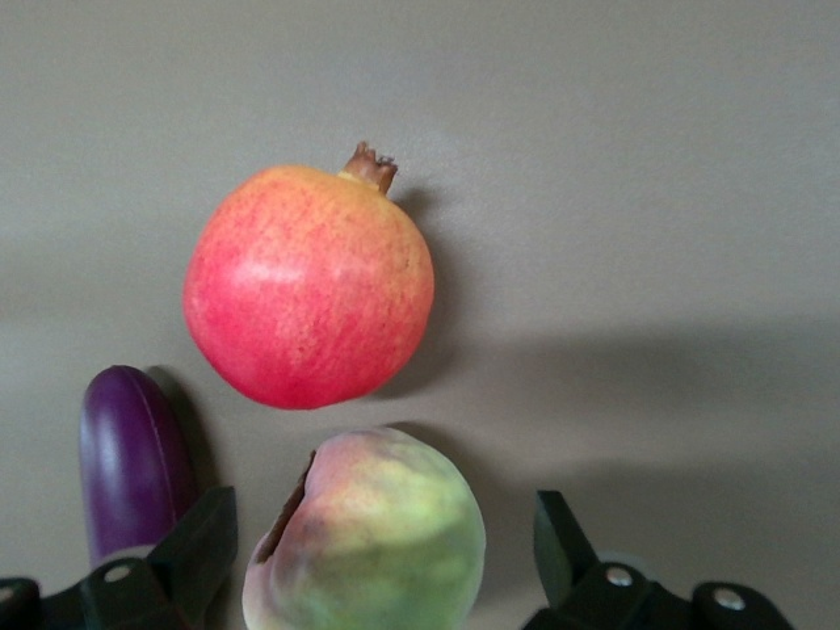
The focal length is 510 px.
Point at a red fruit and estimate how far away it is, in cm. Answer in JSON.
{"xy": [310, 282], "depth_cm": 13.6}
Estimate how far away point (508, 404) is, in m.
0.196
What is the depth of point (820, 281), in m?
0.174
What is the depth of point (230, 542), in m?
0.146
